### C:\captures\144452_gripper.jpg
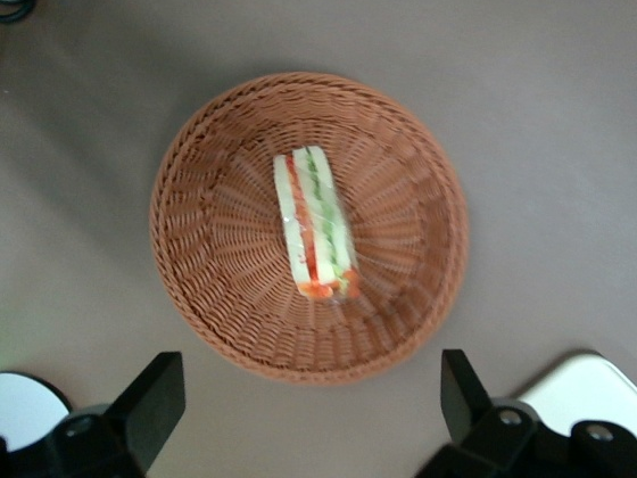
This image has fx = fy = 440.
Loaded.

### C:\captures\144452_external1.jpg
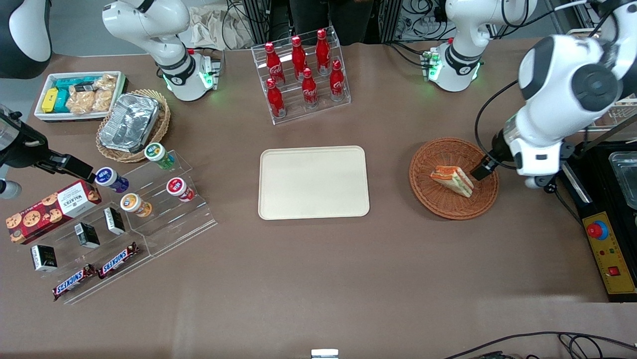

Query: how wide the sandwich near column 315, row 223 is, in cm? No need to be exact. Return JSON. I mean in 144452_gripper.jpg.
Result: {"value_cm": 5}
